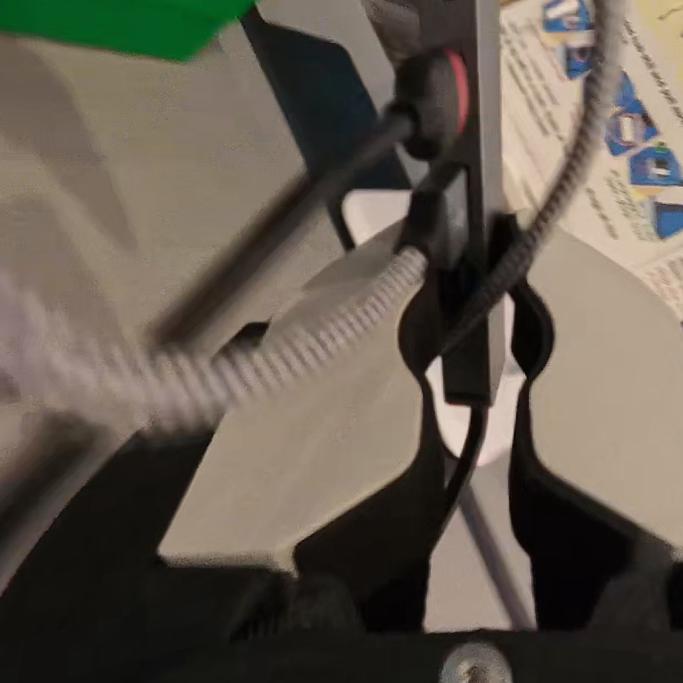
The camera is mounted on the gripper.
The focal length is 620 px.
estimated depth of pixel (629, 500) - 6.7 cm
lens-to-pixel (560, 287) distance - 9.7 cm
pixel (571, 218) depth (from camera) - 34.1 cm
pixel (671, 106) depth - 31.6 cm
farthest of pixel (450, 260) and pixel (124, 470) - pixel (450, 260)
